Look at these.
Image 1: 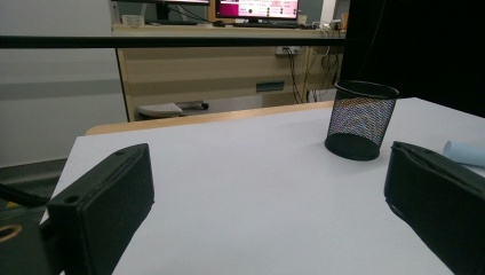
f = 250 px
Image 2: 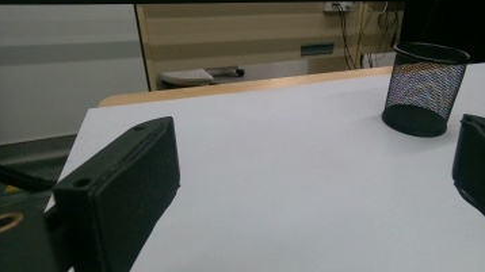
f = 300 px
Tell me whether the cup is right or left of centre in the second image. right
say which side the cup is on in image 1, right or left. right
